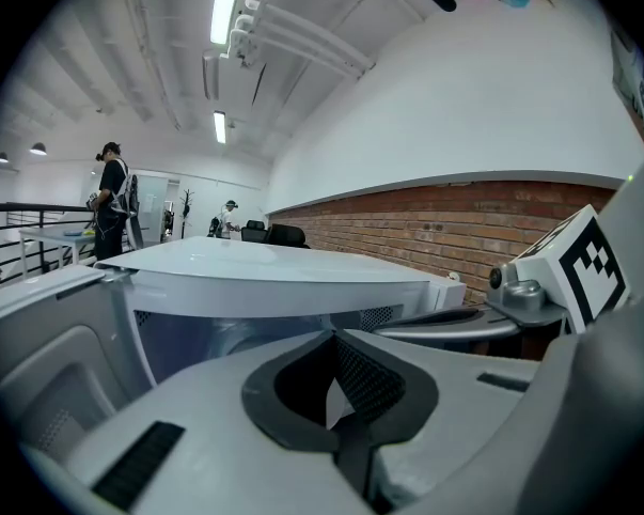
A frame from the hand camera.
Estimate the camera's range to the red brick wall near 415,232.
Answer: I'd estimate 83.5 cm.
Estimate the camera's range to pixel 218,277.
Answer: I'd estimate 10.4 cm.
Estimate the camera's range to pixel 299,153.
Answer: I'd estimate 227.1 cm.
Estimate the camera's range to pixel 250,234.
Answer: I'd estimate 280.8 cm.
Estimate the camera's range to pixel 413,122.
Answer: I'd estimate 67.6 cm.
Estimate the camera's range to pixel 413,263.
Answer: I'd estimate 84.1 cm.
